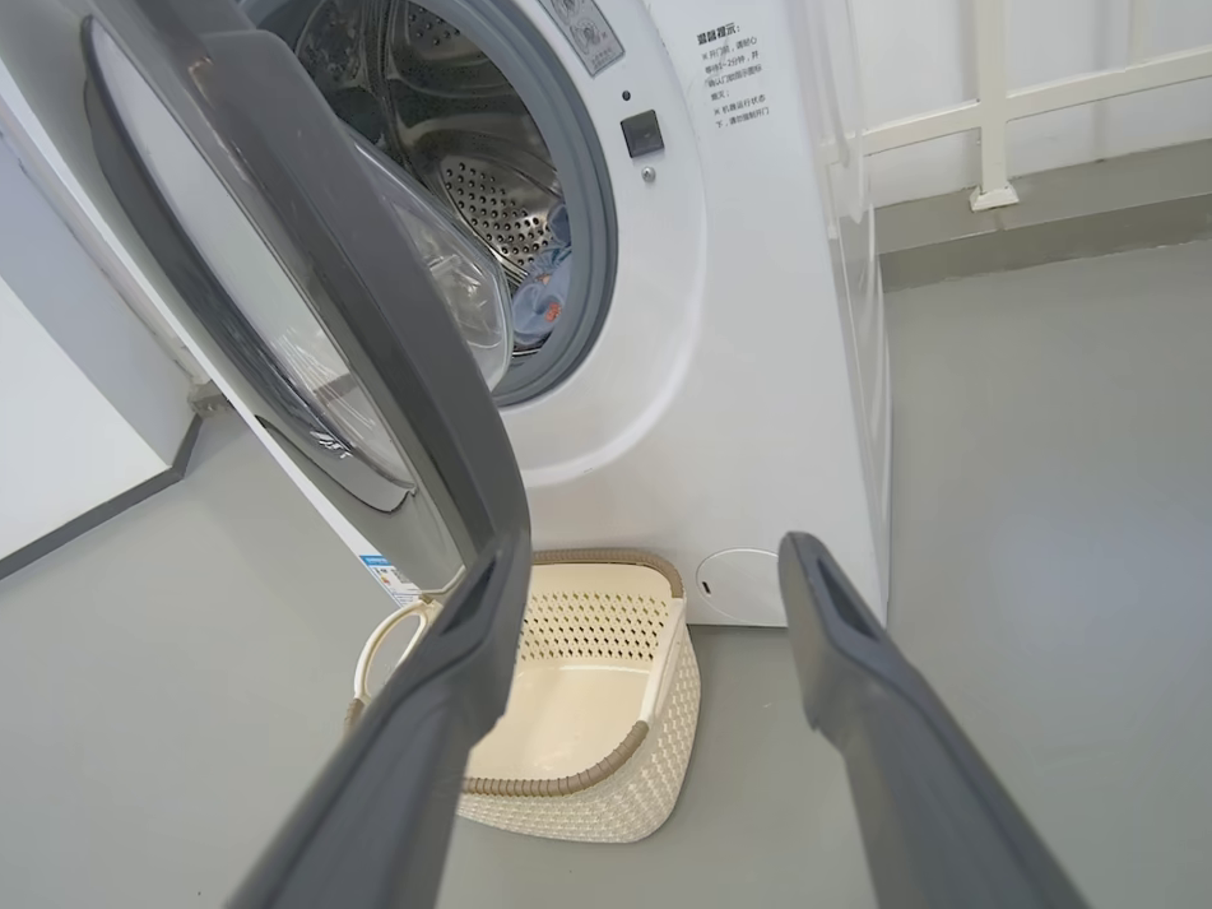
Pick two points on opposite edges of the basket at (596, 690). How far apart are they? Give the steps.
Actual span ≈ 22.5 cm
Edge pixels: (557, 838), (634, 554)
Span in pixels = √((634 - 557)² + (838 - 554)²) = 294 px
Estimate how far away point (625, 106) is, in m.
0.355
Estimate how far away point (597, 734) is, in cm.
57.6
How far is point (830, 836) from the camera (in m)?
0.440
